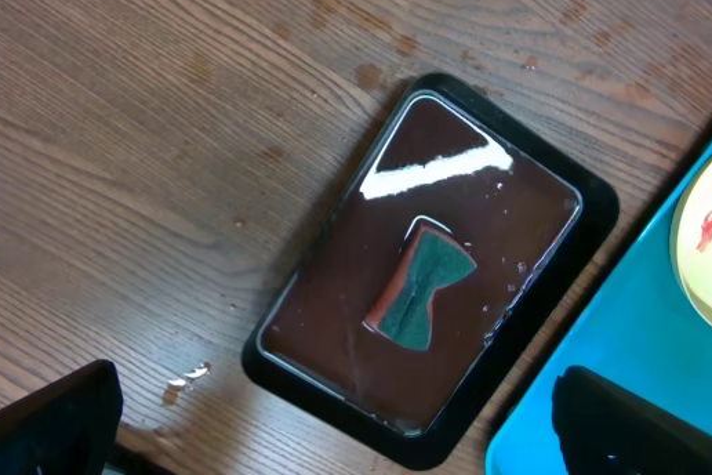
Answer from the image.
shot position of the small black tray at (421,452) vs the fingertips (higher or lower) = lower
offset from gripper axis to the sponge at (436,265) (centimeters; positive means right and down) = [+8.0, +11.7]
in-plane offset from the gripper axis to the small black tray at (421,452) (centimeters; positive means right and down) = [+7.2, +26.8]
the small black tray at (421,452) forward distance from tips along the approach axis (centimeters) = 18.7
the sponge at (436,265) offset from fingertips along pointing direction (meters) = 0.244
